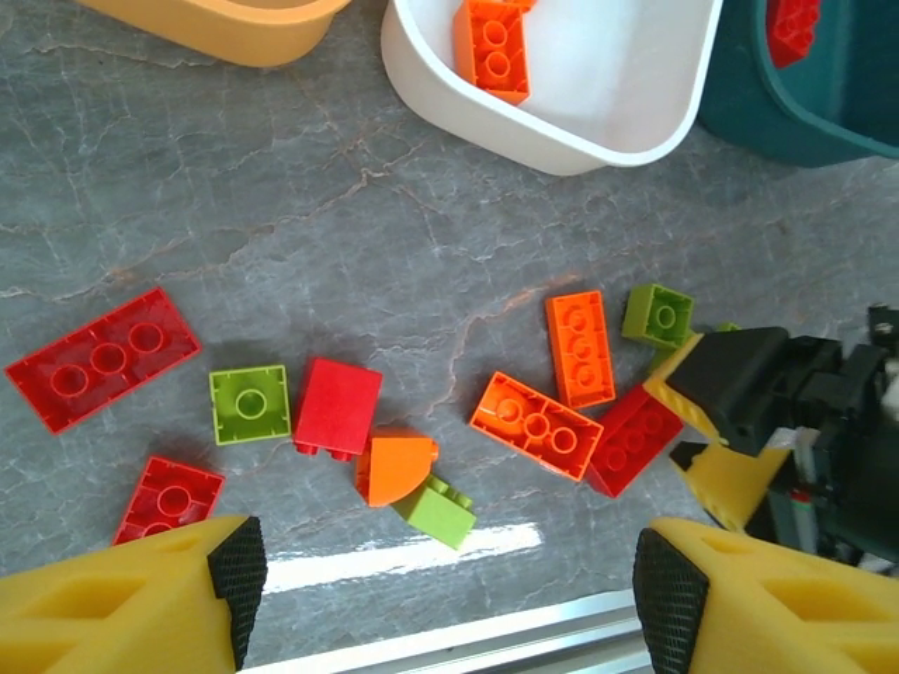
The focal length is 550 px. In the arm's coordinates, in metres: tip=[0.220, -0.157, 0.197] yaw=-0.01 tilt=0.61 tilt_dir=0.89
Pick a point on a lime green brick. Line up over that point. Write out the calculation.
Lime green brick: pixel (250, 407)
Going straight down, the gripper lands at: (310, 425)
Error right in the image ≈ -0.024 m
Error up in the image ≈ 0.008 m
Image right, in the arm's axes = (cos(yaw), sin(yaw)) = (cos(-0.01), sin(-0.01)) = (1.000, -0.010)
Image up, in the arm's axes = (-sin(yaw), cos(yaw)) = (0.010, 1.000)
Move = error right × image right + error up × image up = -0.024 × (1.000, -0.010) + 0.008 × (0.010, 1.000) = (-0.024, 0.008) m
Target = tip + move = (0.220, -0.157) + (-0.024, 0.008) = (0.196, -0.149) m
Distance to move = √((-0.024)² + 0.008²) = 0.025 m
Lined up already (within 0.02 m)? 0.025 ≥ 0.02, so no
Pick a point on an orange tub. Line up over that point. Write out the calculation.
Orange tub: pixel (260, 34)
Going straight down, the gripper lands at: (310, 425)
Error right in the image ≈ -0.021 m
Error up in the image ≈ 0.156 m
Image right, in the arm's axes = (cos(yaw), sin(yaw)) = (cos(-0.01), sin(-0.01)) = (1.000, -0.010)
Image up, in the arm's axes = (-sin(yaw), cos(yaw)) = (0.010, 1.000)
Move = error right × image right + error up × image up = -0.021 × (1.000, -0.010) + 0.156 × (0.010, 1.000) = (-0.019, 0.156) m
Target = tip + move = (0.220, -0.157) + (-0.019, 0.156) = (0.201, -0.001) m
Distance to move = √((-0.019)² + 0.156²) = 0.157 m
Lined up already (within 0.02 m)? 0.157 ≥ 0.02, so no
